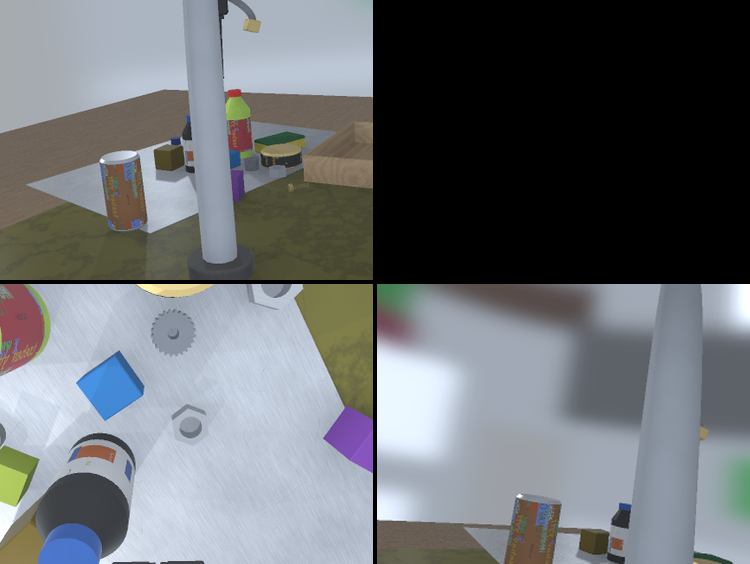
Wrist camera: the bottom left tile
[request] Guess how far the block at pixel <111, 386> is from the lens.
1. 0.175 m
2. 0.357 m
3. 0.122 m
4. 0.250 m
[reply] 4
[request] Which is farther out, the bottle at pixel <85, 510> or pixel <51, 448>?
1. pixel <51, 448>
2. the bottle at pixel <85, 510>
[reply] 1
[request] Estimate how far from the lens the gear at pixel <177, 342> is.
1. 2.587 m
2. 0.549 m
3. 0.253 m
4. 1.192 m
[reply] 3
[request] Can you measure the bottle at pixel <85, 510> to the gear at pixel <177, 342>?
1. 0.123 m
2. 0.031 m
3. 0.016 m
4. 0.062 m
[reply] 1
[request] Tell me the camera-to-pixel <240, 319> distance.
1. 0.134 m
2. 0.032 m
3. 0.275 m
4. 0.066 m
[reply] 3
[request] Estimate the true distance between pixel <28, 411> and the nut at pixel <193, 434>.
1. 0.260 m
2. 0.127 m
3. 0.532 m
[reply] 2
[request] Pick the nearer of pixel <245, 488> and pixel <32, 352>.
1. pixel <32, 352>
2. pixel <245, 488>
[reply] 1
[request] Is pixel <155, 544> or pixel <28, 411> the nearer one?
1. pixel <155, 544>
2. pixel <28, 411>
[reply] 2
